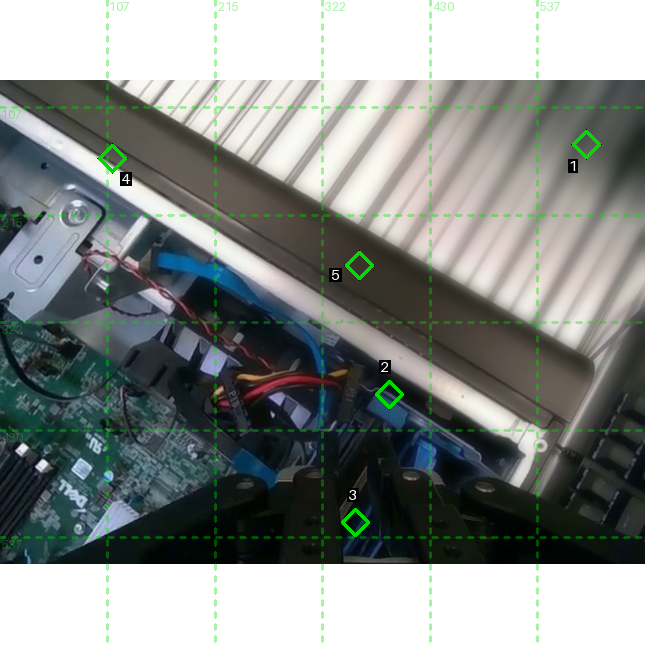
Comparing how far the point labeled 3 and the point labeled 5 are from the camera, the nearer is the point labeled 5.
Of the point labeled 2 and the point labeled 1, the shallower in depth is the point labeled 2.
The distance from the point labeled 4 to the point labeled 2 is 0.17 meters.
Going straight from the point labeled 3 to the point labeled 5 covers 0.12 meters.
